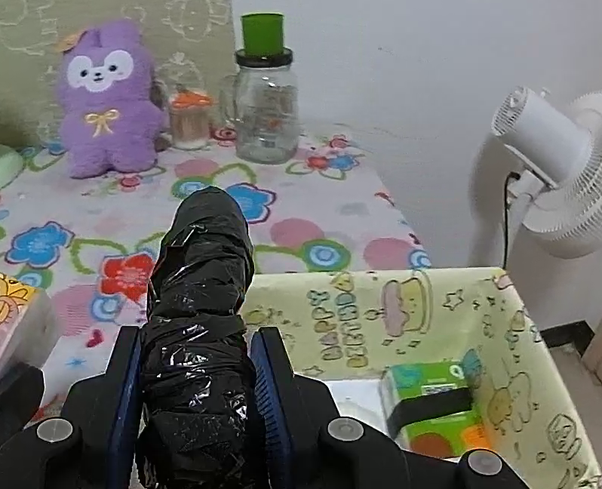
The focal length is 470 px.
> camera to the point at (486, 339) distance pls
Report lengths in cm. Round it. Tell me briefly.
Roughly 27 cm.
> camera to the point at (270, 28) distance pls
Report lengths in cm. Round it. Tell me briefly.
Roughly 51 cm.
> camera to the point at (135, 454) distance pls
Report lengths in cm. Round it. Tell me briefly.
Roughly 9 cm.
> camera to the point at (569, 227) distance pls
Report lengths in cm. Round it. Tell me briefly.
Roughly 62 cm.
